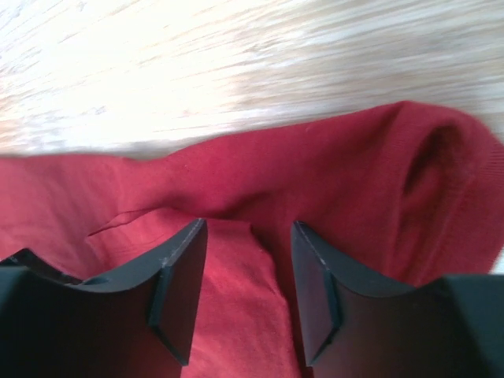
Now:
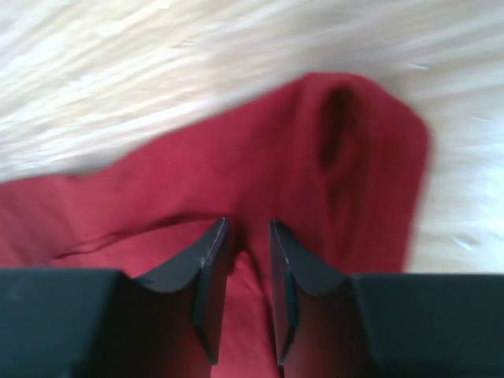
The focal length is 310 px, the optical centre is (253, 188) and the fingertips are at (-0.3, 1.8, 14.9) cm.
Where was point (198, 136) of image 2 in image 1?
[264, 142]
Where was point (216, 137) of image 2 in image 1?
[284, 145]
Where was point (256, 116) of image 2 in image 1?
[334, 132]
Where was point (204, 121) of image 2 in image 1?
[271, 128]
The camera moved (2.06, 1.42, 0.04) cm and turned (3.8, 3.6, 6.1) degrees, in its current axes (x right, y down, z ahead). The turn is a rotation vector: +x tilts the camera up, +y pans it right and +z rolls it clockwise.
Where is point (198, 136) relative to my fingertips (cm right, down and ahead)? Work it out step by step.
Match in image 1: (264, 142)
Lens distortion: small
Without the rotation = (264, 142) rotated by (-3.8, -3.6, -6.1) degrees = (241, 163)
Shift in x = 241 - 198 = 43 px
Pixels from centre = 241 - 253 = -12 px
Depth = (focal length * move right - pixels from centre * move ahead) / shift = (310 * 2.06 - (-12) * 0.04) / 43 = (638.6 - (-0.48)) / 43 = 639.08 / 43 = 14.9 cm
Right of the camera = (x - centre x) * depth / focal length = (198 - 253) * 14.9 / 310 = -2.6 cm
Down from the camera = (y - centre y) * depth / focal length = (136 - 188) * 14.9 / 310 = -2.5 cm
From the fingertips = (right, down, depth) - fingertips = (-2.6, -2.5, 14.9) - (-0.3, 1.8, 14.9) = (-2.3, -4.3, 0.0) cm
Is that point where the fingertips would close? no
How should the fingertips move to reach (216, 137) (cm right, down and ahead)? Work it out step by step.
Match in image 1: (284, 145)
Lens distortion: small
Without the rotation = (284, 145) rotated by (-3.8, -3.6, -6.1) degrees = (261, 164)
Shift in x = 261 - 216 = 45 px
Pixels from centre = 261 - 253 = 8 px
Depth = (focal length * move right - pixels from centre * move ahead) / shift = (310 * 2.06 - 8 * 0.04) / 45 = (638.6 - 0.32) / 45 = 638.28 / 45 = 14.2 cm
Right of the camera = (x - centre x) * depth / focal length = (216 - 253) * 14.2 / 310 = -1.7 cm
Down from the camera = (y - centre y) * depth / focal length = (137 - 188) * 14.2 / 310 = -2.3 cm
From the fingertips = (right, down, depth) - fingertips = (-1.7, -2.3, 14.2) - (-0.3, 1.8, 14.9) = (-1.4, -4.1, -0.7) cm
Is that point where the fingertips would close? no
